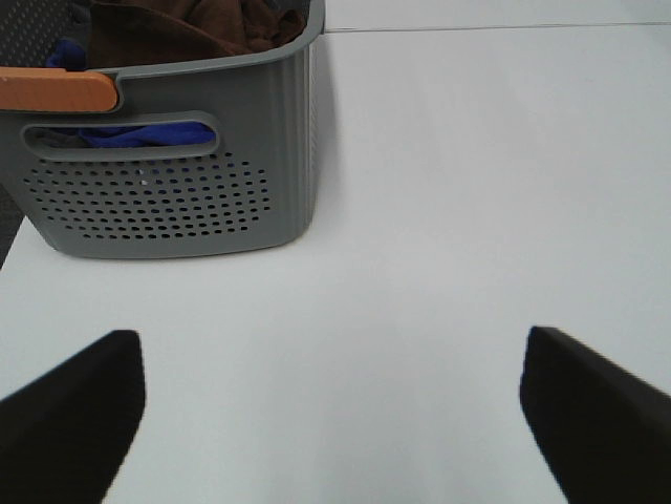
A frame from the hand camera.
Aligning the TCP with the orange handle at (52, 91) requires a shift to the left.
Projected onto the approach axis, the distance from the fingertips to the grey basket at (169, 209) comes to 0.27 meters.
Depth aside, aligning with the blue cloth at (136, 134) needs a move of 0.12 meters left and 0.01 meters up.
For the fingers to line up with the towel at (179, 26), the hand should shift 0.13 meters left.
The lateral shift required before the jaws line up with the grey basket at (169, 209) is 0.12 meters left.
